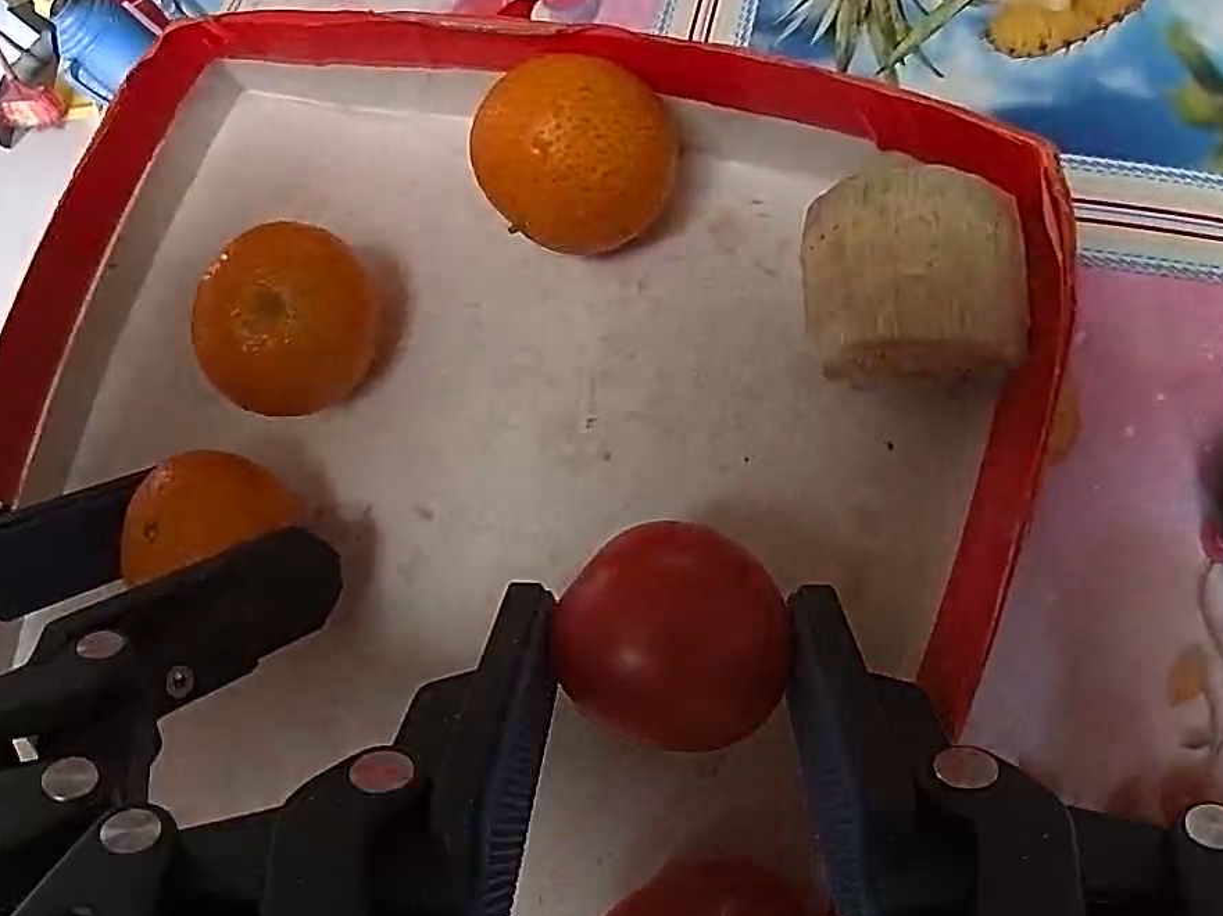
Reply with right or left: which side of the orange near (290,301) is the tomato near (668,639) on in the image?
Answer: Right.
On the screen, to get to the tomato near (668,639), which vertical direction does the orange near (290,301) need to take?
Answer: Down.
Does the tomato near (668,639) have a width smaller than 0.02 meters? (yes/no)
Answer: No.
